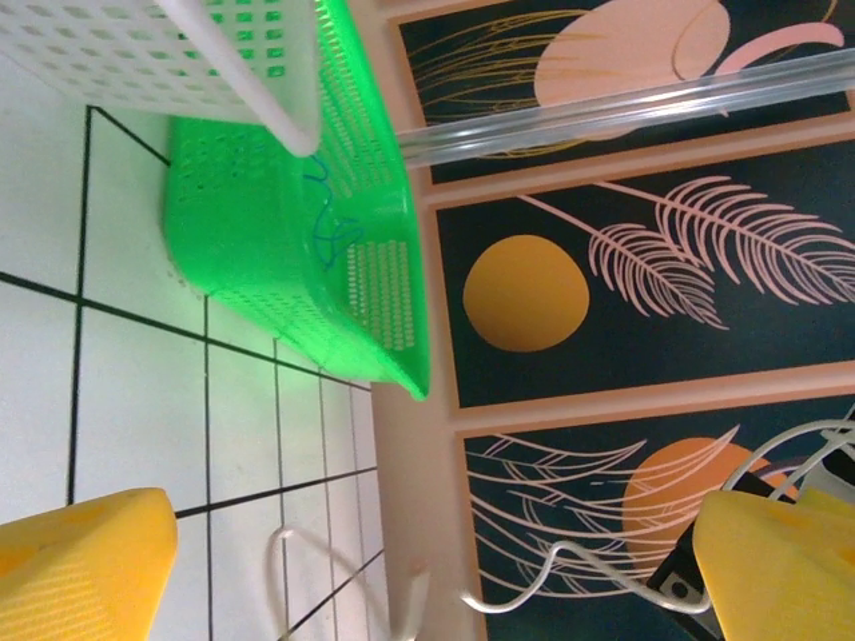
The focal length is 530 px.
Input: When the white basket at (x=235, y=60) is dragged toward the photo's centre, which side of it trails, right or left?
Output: left
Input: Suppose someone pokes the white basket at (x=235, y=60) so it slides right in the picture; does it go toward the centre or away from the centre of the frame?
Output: toward the centre
